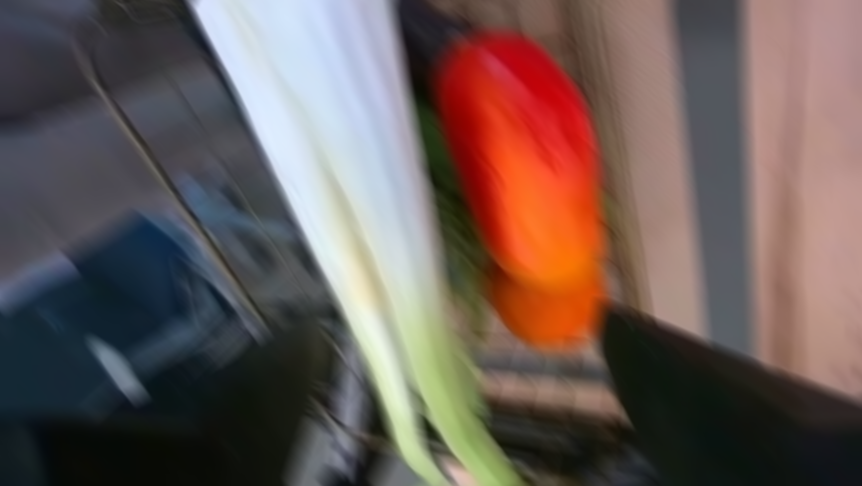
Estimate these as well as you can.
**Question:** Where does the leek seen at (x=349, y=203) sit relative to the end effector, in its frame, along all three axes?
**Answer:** Left 32 mm; up 26 mm; forward 17 mm

